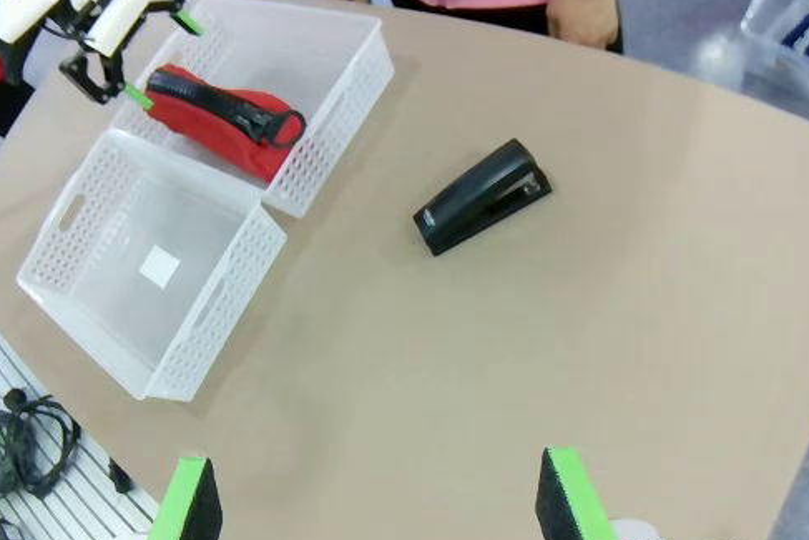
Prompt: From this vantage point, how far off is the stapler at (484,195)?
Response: Around 479 mm.

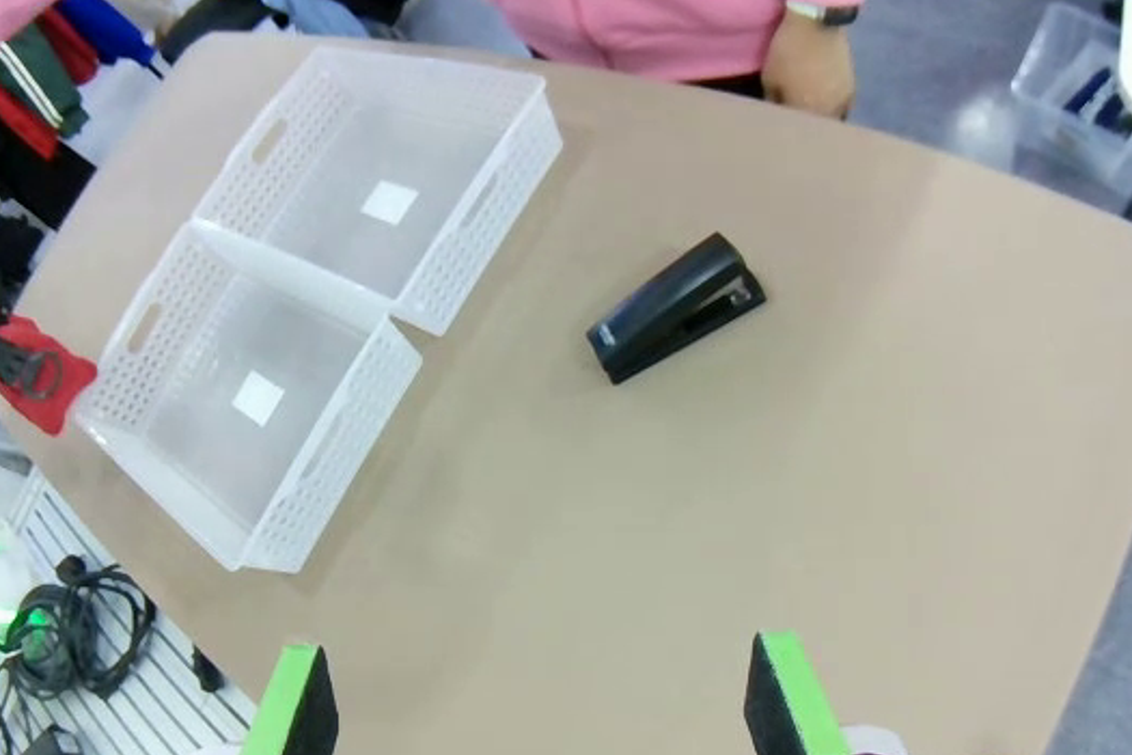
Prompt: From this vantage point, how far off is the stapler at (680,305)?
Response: Around 481 mm.

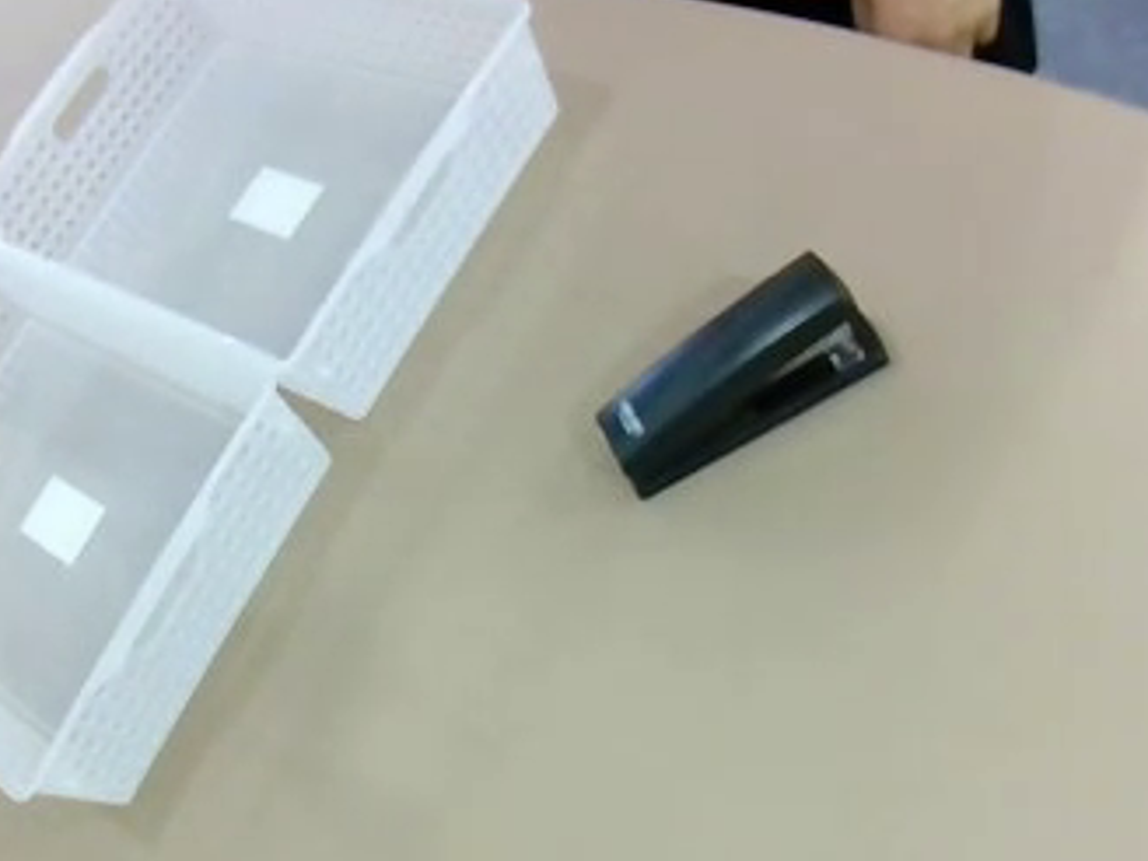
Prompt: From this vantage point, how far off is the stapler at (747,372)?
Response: Around 479 mm.

